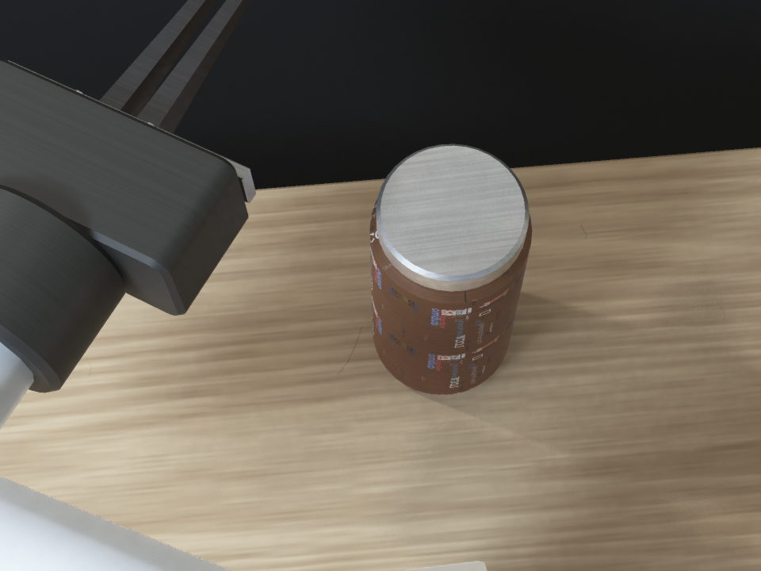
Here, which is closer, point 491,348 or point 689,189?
point 491,348

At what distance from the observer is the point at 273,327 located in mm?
784

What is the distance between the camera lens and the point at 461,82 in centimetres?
102.3

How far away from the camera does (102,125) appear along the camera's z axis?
1.832ft

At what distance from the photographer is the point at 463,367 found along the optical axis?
28.61 inches

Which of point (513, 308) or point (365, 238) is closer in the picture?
point (513, 308)

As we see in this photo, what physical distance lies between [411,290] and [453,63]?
0.386 metres

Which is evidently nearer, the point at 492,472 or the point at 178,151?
the point at 178,151

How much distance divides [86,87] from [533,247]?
1.173 ft

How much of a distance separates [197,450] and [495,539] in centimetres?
16.3

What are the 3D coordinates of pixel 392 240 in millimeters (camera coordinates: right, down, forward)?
(5, -20, 636)

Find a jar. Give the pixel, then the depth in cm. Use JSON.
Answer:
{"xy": [447, 266], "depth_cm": 63.1}

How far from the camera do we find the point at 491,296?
650 mm

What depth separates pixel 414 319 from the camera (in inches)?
26.55

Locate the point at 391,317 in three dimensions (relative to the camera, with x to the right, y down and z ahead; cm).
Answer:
(0.5, 1.6, 69.4)

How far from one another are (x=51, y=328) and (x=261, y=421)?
0.822 feet

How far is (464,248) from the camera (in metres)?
0.634

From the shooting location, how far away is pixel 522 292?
31.18 inches
